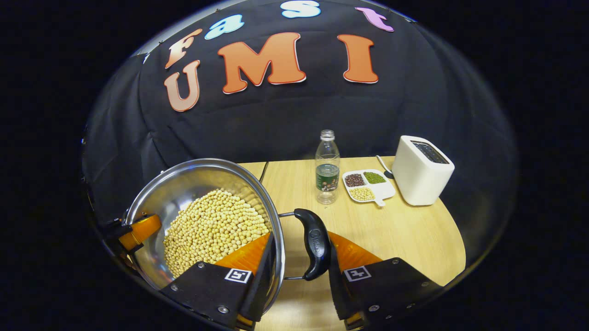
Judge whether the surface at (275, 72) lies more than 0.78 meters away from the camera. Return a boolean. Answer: false
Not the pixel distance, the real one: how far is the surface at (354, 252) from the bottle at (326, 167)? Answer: Straight line: 0.263 meters.
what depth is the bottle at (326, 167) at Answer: Roughly 0.335 meters.
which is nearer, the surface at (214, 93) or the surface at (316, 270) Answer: The surface at (316, 270), I think.
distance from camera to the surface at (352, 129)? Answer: It's roughly 0.605 meters from the lens.
